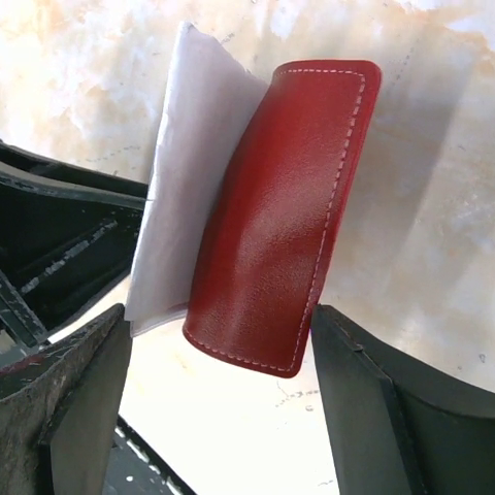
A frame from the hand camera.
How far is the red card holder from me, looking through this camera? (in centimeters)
~14.3 cm
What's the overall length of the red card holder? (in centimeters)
~10.2 cm
